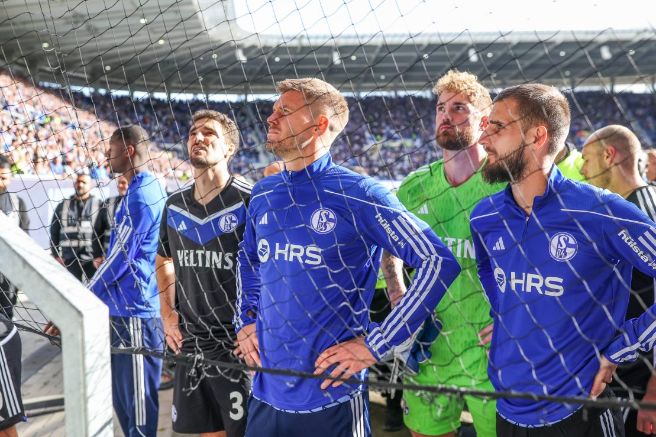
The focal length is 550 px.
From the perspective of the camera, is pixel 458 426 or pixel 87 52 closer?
pixel 458 426

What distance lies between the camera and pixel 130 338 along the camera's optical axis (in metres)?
3.00

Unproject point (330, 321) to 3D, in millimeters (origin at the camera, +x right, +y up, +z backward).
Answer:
(10, -345, -1821)

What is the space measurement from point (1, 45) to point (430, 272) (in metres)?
2.62

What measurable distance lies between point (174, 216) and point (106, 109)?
52.6 ft

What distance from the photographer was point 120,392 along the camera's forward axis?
2.83 metres

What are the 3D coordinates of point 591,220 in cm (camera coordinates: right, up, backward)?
(76, -1, -157)

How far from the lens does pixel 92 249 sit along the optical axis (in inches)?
217

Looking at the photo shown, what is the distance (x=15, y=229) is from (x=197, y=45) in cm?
1312

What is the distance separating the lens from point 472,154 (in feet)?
7.66

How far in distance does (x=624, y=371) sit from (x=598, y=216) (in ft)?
3.56

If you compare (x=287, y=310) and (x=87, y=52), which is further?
(x=87, y=52)

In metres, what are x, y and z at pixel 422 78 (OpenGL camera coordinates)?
(3.07, 4.56, -17.79)

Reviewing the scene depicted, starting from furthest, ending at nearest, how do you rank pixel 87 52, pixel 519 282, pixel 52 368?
pixel 87 52
pixel 52 368
pixel 519 282

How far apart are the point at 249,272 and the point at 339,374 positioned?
647 millimetres

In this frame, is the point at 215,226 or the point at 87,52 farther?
the point at 87,52

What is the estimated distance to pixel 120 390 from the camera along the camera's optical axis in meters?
2.83

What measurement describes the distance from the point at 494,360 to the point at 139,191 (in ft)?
6.56

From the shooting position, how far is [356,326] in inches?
73.0

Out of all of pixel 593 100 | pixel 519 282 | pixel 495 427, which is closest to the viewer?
pixel 519 282

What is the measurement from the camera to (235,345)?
2.25 metres

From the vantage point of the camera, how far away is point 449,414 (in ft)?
7.56

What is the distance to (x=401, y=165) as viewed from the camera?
18.2 m
